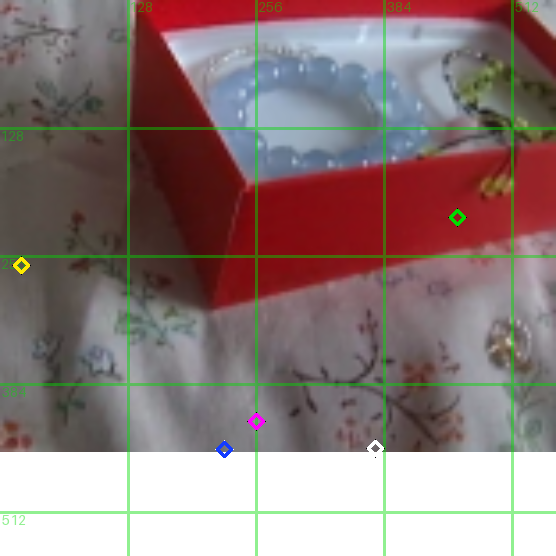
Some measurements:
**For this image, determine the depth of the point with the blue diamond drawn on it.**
169 mm

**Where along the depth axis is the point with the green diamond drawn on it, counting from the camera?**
214 mm

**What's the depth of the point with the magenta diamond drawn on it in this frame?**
177 mm

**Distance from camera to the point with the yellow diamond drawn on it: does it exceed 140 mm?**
yes

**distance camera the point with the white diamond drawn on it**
179 mm

